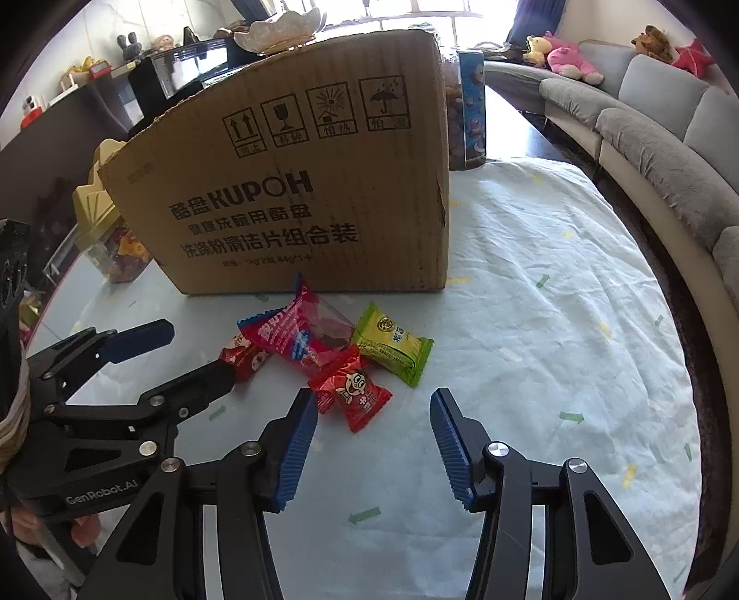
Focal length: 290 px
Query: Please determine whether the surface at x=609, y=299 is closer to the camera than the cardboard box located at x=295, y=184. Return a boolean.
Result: false
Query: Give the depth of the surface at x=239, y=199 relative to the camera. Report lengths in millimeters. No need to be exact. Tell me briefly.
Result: 131 mm.
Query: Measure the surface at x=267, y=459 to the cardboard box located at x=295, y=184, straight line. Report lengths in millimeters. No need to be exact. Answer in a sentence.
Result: It comes to 117 mm.
